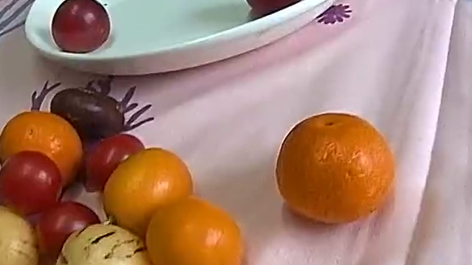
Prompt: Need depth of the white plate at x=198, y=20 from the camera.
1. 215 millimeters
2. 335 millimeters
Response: 2

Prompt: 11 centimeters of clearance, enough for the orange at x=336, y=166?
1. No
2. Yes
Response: 2

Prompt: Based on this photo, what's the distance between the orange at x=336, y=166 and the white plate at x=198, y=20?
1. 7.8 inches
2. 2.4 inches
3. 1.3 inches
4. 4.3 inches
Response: 1

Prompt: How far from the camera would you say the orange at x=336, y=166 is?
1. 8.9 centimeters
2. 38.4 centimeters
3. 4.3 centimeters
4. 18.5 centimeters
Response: 4

